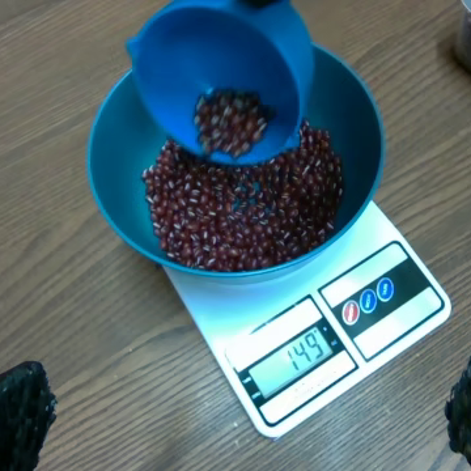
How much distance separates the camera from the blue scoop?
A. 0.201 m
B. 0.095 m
A. 0.201 m
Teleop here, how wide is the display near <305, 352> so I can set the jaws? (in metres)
0.020 m
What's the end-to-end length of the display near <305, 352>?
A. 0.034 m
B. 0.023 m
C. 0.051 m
C. 0.051 m
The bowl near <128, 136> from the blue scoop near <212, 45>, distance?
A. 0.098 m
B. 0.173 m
A. 0.098 m
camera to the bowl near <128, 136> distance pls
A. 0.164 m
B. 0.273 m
B. 0.273 m
